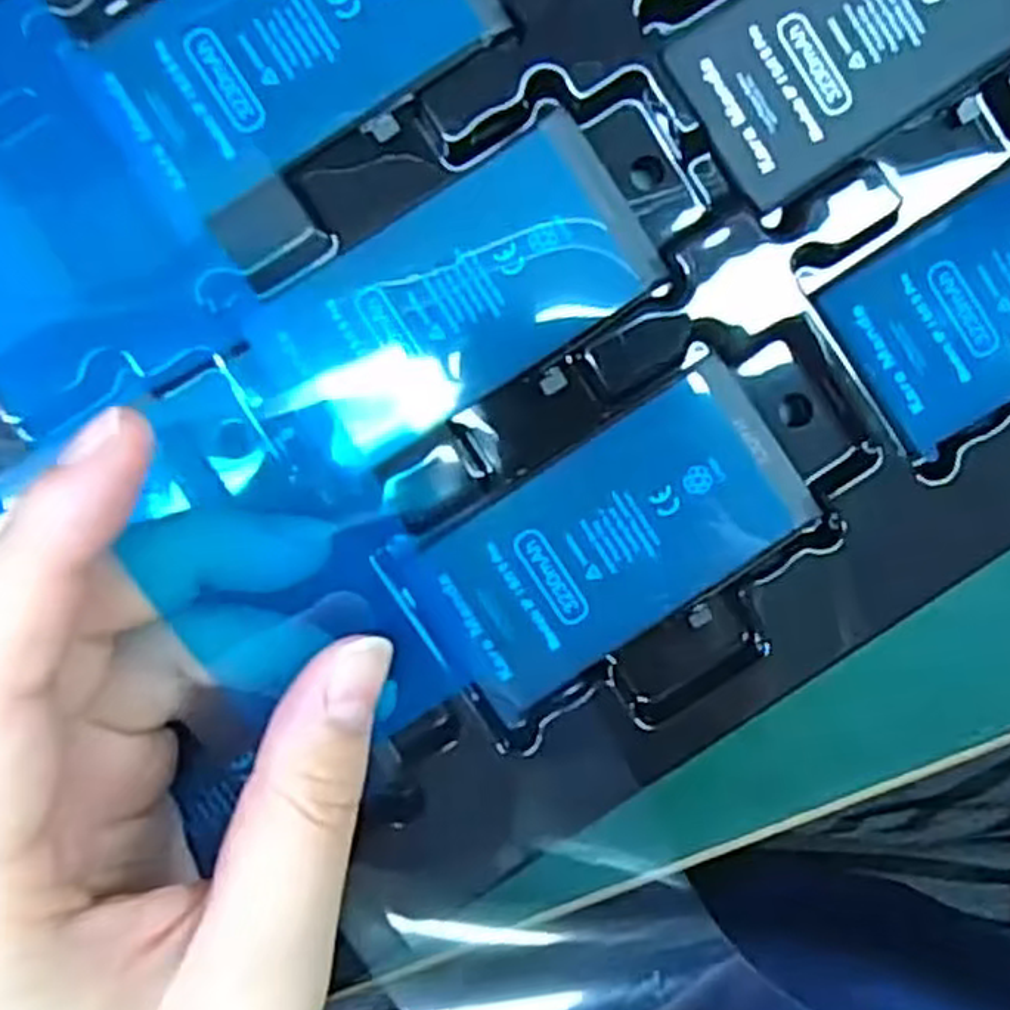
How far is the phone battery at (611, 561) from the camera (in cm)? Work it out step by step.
Edge pixels: (446, 652), (772, 435)
Real size ≈ 8.7 cm
Size in pixels = √((772 − 446)² + (652 − 435)²) = 392 px
Focal length ≈ 1000 px
Distance = focal length × real size ÷ size in pixels = 1000 × 8.7 ÷ 392 = 22.2 cm
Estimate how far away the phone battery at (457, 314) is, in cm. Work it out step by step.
Edge pixels: (275, 411), (617, 186)
Real size ≈ 8.8 cm
Size in pixels = √((617 − 275)² + (411 − 186)²) = 409 px
Distance = focal length × real size ÷ size in pixels = 1000 × 8.8 ÷ 409 = 21.5 cm
